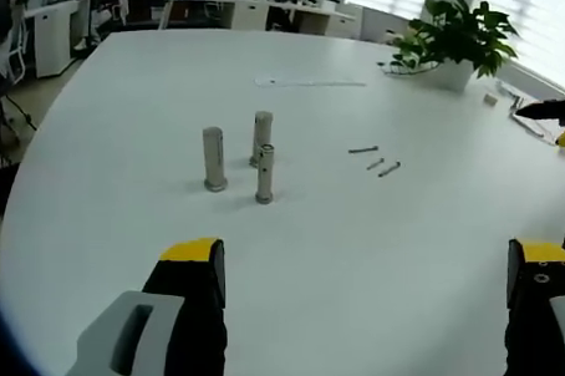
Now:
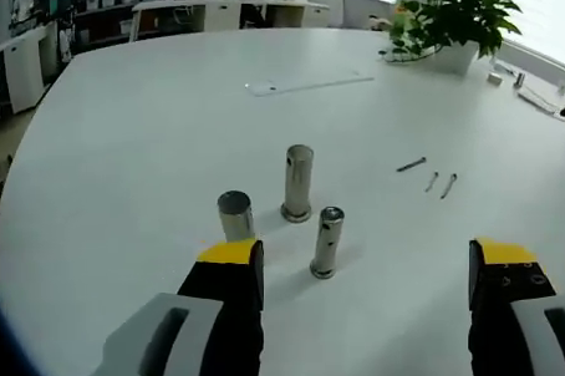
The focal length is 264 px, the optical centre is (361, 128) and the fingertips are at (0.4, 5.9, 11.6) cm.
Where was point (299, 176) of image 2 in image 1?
[261, 134]
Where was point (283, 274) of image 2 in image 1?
[232, 196]
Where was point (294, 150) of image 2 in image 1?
[259, 112]
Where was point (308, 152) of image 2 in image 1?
[268, 114]
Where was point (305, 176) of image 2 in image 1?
[266, 133]
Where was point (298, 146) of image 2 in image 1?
[265, 112]
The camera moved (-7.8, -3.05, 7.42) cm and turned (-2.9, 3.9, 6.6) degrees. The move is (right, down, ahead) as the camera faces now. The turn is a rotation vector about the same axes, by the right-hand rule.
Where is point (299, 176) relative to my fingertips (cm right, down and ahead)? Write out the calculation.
Same point in image 1: (261, 134)
Lens distortion: too large to triangulate
Depth by eye ≈ 18.7 cm
Right of the camera = (x - centre x) * depth / focal length = (299 - 361) * 18.7 / 264 = -4.4 cm
Down from the camera = (y - centre y) * depth / focal length = (176 - 128) * 18.7 / 264 = 3.4 cm
From the fingertips = (right, down, depth) - fingertips = (-4.4, 3.4, 18.7) - (0.4, 5.9, 11.6) = (-4.8, -2.5, 7.1) cm
If I closed now, would that point be between the fingertips? no
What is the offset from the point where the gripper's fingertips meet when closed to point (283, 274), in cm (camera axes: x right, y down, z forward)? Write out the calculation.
Same point in image 1: (232, 196)
Lens distortion: too large to triangulate
Depth by eye ≈ 16.0 cm
Right of the camera ≈ -5.5 cm
Down from the camera ≈ 10.3 cm
From the fingertips = (right, down, depth) - fingertips = (-5.5, 10.3, 16.0) - (0.4, 5.9, 11.6) = (-5.9, 4.4, 4.4) cm
If I closed now, would that point be between the fingertips? no
